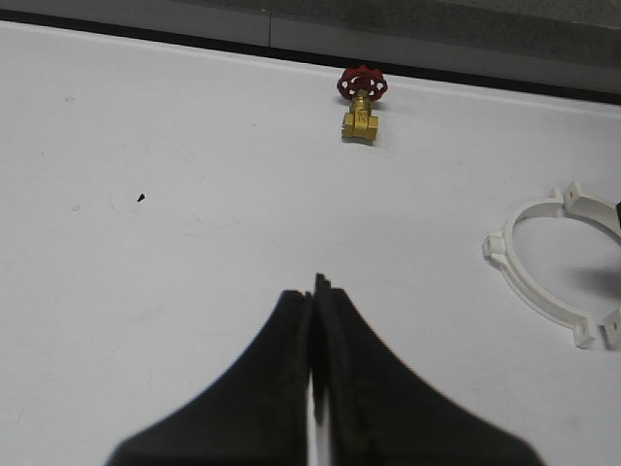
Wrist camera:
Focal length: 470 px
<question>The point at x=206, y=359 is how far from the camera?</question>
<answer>approximately 0.329 m</answer>
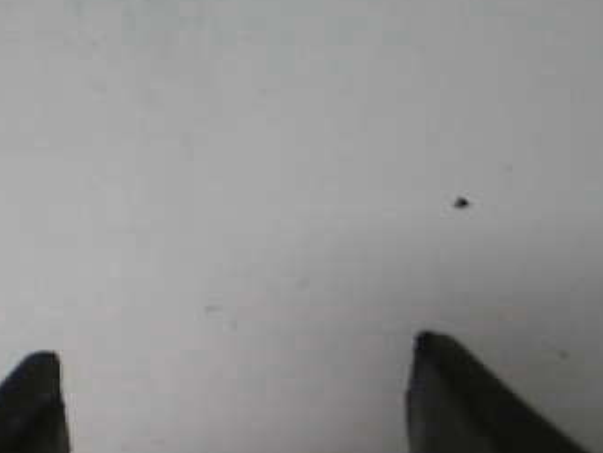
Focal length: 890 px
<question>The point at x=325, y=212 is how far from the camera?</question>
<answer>approximately 0.323 m</answer>
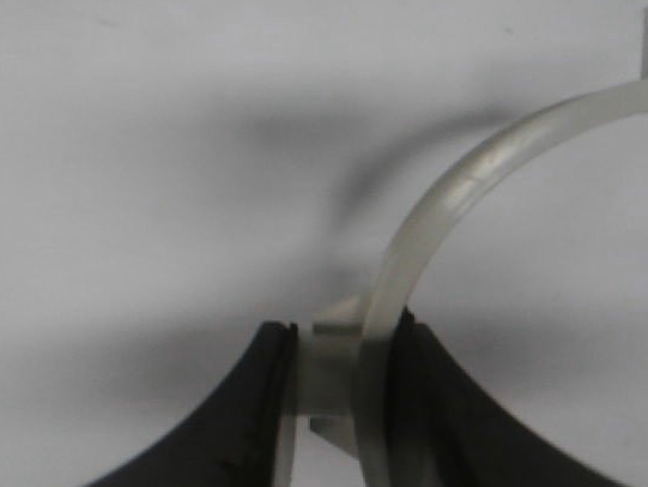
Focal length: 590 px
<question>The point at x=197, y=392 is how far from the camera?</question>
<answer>approximately 0.187 m</answer>
